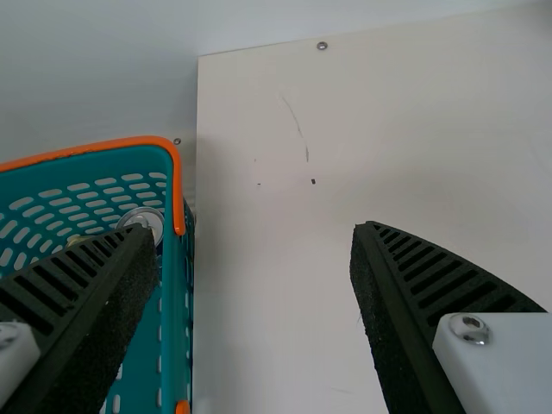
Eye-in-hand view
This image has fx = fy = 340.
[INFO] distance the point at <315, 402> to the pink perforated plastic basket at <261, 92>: no pink perforated plastic basket in view
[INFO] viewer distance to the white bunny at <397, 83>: white bunny not found
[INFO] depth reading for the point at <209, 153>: 15.3 inches
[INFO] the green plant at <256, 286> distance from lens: not in view
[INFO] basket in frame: yes
